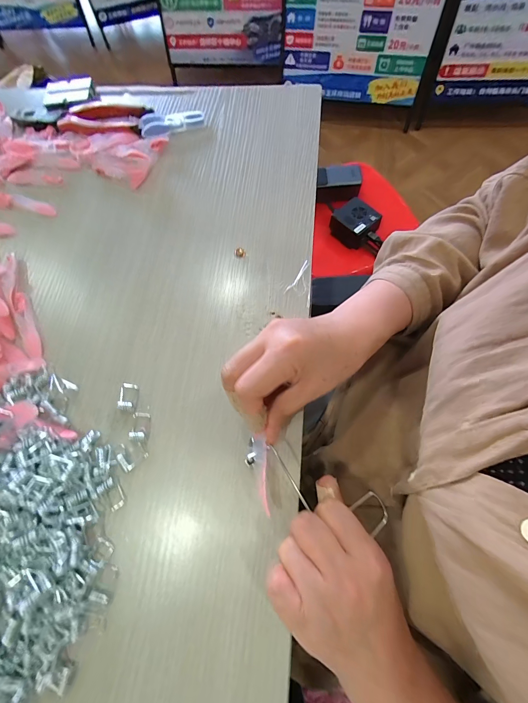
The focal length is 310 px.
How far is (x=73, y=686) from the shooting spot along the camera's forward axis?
20.6cm

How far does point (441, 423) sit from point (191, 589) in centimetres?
21.1

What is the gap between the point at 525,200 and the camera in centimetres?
24.8

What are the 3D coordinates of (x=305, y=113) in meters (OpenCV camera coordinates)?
(0.051, -0.295, 0.378)

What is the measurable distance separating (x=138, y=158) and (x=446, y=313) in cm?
36.9

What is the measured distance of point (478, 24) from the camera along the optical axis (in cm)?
123.4

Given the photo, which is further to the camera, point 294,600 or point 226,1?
point 226,1

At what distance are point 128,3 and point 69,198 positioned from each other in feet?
8.296

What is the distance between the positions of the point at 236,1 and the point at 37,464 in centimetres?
206.7

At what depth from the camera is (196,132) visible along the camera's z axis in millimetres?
380

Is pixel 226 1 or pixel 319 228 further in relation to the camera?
pixel 226 1

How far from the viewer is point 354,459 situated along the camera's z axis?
0.284m

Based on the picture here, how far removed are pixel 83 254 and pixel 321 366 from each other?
0.287 metres

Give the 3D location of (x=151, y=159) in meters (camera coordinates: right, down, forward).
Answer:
(-0.132, -0.226, 0.359)

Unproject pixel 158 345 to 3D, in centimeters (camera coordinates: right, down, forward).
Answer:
(-9.8, -0.5, 28.6)

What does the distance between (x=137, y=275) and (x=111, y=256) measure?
4.3 centimetres

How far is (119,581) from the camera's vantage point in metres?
0.226

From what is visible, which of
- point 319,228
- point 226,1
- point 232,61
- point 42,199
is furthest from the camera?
point 232,61

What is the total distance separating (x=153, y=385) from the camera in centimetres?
27.5

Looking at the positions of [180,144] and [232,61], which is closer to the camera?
[180,144]

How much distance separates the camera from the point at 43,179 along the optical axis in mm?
371

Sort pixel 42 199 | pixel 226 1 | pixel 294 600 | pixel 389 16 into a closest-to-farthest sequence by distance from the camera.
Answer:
pixel 294 600
pixel 42 199
pixel 389 16
pixel 226 1

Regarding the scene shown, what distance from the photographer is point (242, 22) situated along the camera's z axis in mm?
1446
